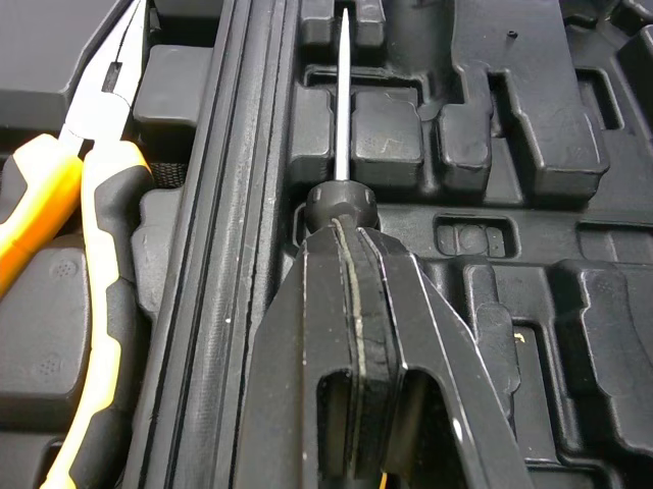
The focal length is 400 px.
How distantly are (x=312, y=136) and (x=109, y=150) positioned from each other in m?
0.06

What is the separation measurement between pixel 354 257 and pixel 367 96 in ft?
0.24

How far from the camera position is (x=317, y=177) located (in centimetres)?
11.5

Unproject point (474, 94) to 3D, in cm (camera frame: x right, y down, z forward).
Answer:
(4.9, -4.9, 13.0)

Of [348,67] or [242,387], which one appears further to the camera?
[348,67]

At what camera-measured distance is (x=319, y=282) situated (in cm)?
6.6

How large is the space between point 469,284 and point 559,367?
0.03 m

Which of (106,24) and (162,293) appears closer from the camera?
(162,293)

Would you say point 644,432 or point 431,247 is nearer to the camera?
point 644,432

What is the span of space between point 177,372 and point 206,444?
1.6cm

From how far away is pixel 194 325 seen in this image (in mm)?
89

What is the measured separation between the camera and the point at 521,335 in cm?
10.2

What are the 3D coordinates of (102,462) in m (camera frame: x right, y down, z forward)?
(-0.045, 0.045, 0.081)

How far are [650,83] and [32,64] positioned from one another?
20.9 centimetres

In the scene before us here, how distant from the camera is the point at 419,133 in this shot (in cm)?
12.1

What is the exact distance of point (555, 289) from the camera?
10.6 centimetres

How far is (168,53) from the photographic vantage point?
135 millimetres

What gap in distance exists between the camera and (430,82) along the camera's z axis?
0.459 feet

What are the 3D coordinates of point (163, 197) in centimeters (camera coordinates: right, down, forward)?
(-4.3, -1.2, 10.7)

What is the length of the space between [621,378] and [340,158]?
88 mm

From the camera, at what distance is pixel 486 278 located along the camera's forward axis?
0.10 m
